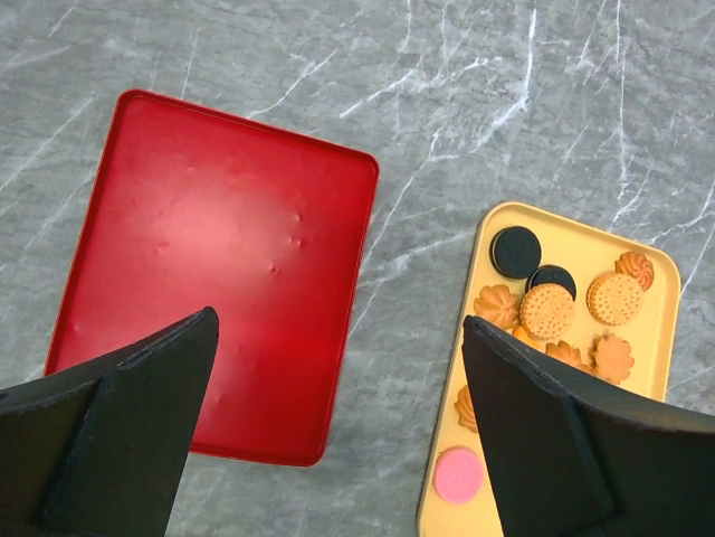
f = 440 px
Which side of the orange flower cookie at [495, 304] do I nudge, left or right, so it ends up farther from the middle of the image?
left
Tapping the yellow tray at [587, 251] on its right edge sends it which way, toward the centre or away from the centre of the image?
toward the centre
